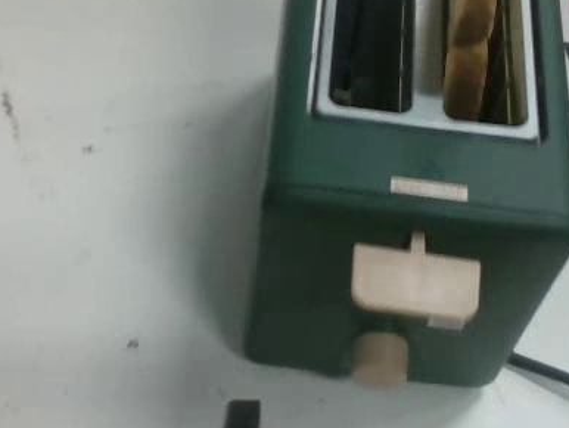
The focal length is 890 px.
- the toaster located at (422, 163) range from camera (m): 0.354
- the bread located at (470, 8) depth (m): 0.356
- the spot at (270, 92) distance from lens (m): 0.589
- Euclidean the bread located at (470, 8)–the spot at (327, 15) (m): 0.068
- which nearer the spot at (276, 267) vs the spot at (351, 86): spot at (276, 267)
